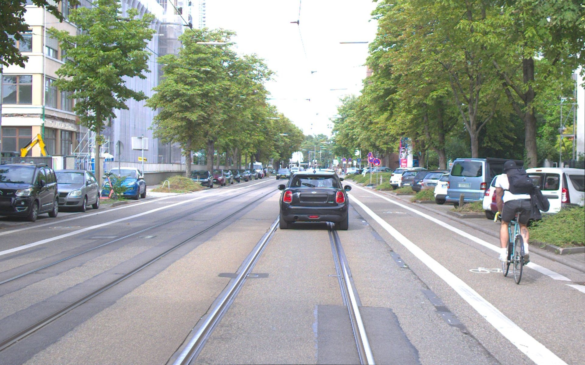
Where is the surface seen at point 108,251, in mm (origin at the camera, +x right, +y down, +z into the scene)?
(-3187, 1259, 18313)

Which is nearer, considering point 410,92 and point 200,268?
point 200,268

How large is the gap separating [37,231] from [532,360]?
57.7 ft

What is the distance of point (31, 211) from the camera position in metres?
29.3

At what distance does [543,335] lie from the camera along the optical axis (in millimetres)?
9961

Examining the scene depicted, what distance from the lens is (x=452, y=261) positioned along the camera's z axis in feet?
58.3

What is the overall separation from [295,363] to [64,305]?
4360 mm

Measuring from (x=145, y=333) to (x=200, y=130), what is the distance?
6494 centimetres

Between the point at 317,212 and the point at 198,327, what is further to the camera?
the point at 317,212

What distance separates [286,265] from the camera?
637 inches

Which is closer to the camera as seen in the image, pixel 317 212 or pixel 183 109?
pixel 317 212

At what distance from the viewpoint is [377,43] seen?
64.7m

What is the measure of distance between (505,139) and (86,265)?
54642 mm

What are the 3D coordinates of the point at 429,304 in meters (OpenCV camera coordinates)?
(1.60, 1.43, 11.98)

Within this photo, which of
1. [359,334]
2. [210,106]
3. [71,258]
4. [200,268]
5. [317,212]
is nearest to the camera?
[359,334]

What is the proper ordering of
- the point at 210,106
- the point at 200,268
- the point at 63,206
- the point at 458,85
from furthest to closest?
1. the point at 210,106
2. the point at 458,85
3. the point at 63,206
4. the point at 200,268

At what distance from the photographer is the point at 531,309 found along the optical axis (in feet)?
38.7

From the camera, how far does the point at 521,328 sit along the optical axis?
10465mm

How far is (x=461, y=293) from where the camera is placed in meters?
13.0

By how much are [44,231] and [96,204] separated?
12.3 metres

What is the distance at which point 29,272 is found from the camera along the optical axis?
1503 centimetres

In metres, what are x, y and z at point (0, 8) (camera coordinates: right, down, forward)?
(-7.19, -4.18, 25.84)

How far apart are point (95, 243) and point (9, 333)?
35.9 ft
